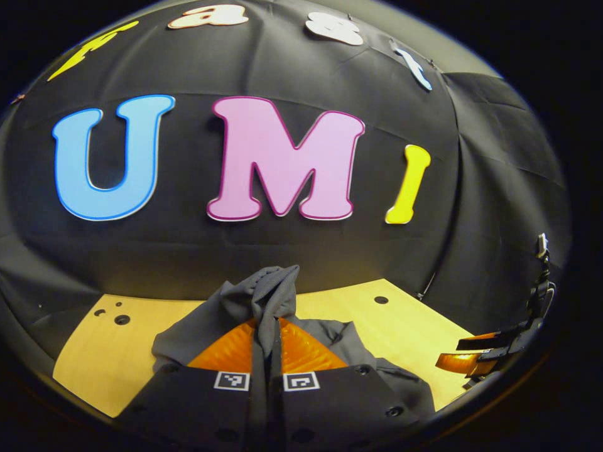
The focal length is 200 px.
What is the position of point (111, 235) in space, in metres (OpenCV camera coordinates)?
(-0.443, 0.021, 0.316)

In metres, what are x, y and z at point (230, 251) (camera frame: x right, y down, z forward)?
(-0.171, 0.070, 0.458)

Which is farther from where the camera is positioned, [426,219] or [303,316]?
[426,219]

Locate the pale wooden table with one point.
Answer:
(119, 358)

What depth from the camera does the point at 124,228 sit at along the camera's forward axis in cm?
32.8

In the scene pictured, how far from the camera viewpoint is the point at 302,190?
17.96 inches

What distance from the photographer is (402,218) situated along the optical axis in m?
0.627

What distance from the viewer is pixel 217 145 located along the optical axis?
35.0 cm

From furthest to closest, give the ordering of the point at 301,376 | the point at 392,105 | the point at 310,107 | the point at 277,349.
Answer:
the point at 392,105, the point at 310,107, the point at 277,349, the point at 301,376

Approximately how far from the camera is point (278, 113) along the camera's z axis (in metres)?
0.369

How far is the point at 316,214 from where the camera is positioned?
1.618 ft

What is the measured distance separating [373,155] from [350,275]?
427 mm

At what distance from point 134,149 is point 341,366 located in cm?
47.7

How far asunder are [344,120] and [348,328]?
1.902ft

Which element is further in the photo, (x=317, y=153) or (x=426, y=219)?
(x=426, y=219)

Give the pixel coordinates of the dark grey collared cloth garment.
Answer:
(269, 295)

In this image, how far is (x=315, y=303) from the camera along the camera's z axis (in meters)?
0.582

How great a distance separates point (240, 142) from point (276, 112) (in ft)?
0.368

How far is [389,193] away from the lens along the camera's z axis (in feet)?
1.854
